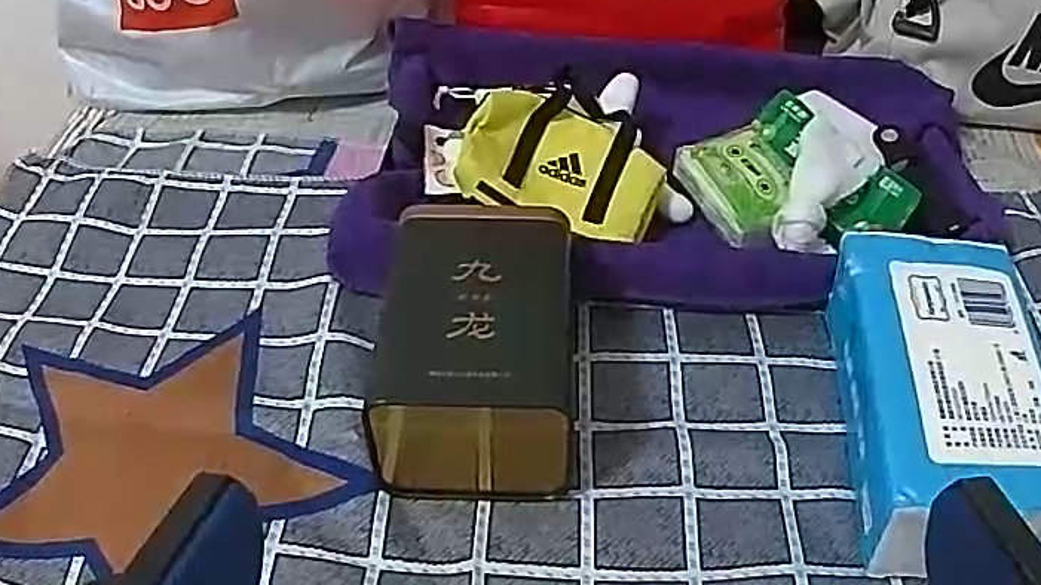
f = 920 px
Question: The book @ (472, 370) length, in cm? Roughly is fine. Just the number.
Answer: 13

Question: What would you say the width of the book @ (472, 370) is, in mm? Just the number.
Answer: 78

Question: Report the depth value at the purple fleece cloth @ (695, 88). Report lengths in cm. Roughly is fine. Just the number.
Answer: 61

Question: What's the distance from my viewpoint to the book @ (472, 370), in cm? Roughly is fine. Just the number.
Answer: 34

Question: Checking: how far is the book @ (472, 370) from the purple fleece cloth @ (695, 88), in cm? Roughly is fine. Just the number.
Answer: 32

